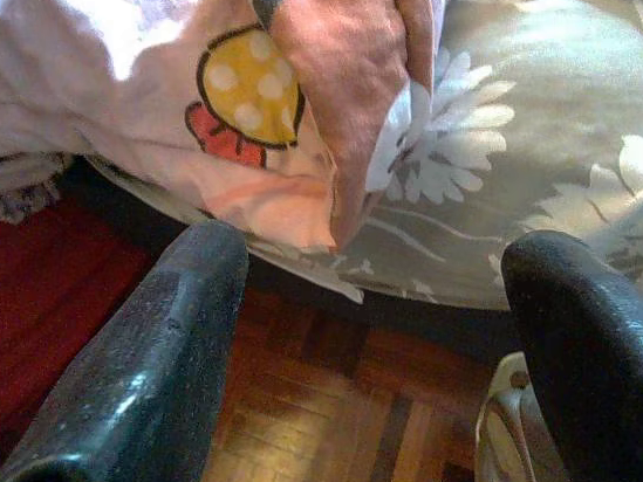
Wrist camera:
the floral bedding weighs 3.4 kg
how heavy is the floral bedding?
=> 3.4 kg
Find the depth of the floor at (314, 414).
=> 59.4 cm
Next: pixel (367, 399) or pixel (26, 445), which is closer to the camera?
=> pixel (26, 445)
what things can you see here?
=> there's a pink cloth with a cartoon print, a grey-green floral fabric, something dark red on the left, a wooden floor, a pale object at the lower right and two dark gripper fingers.
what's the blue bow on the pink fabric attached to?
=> the bow is actually red, and it's joined to a yellow shape with pale polka dots.
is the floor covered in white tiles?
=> no, it's brown wood
